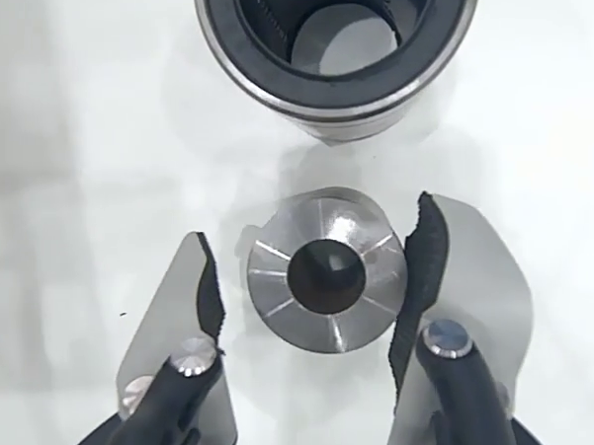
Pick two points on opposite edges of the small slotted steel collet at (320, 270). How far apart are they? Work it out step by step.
Physical size ≈ 3.6 cm
Endpoints: (246, 270), (405, 270)
Apparent size = 405 - 246 = 159 px
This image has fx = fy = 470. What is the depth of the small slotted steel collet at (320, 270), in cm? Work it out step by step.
Depth = focal length * physical size / apparent size = 470 * 3.6 / 159 = 10.6 cm
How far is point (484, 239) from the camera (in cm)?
9.9
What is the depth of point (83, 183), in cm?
16.4
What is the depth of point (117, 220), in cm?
16.5
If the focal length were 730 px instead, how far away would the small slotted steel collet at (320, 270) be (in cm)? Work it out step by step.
Depth = focal length * physical size / apparent size = 730 * 3.6 / 159 = 16.5 cm
